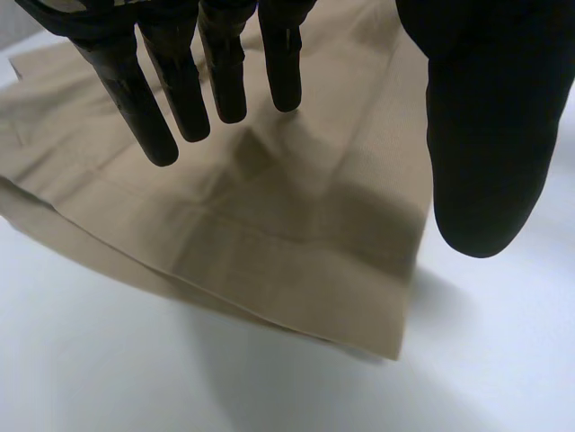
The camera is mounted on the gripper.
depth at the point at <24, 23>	0.604 m
